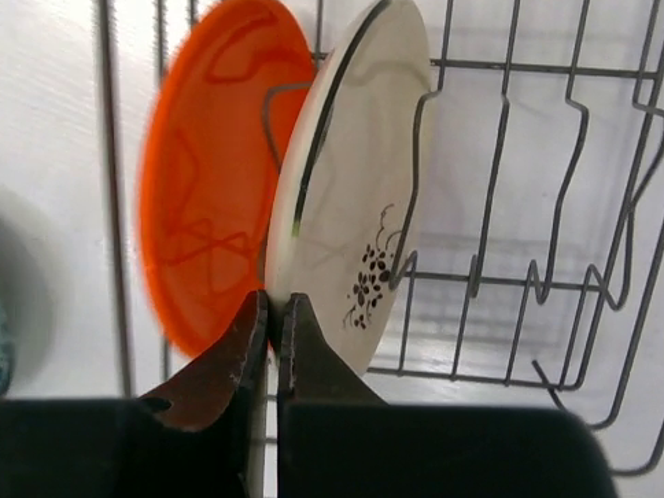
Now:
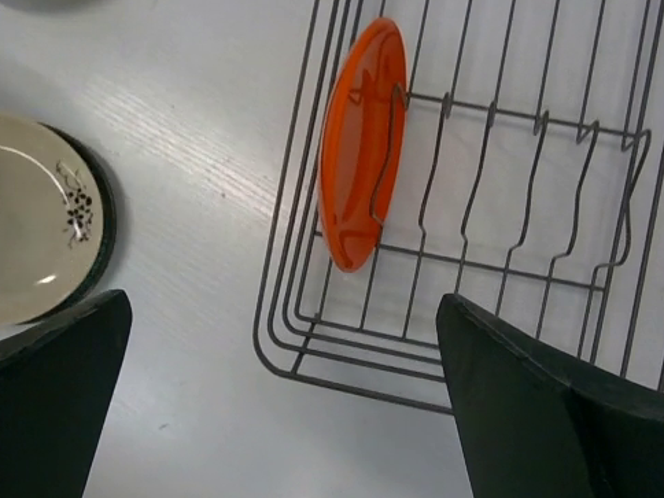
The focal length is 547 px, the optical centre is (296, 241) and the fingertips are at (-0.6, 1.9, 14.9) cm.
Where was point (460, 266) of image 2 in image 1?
[411, 281]
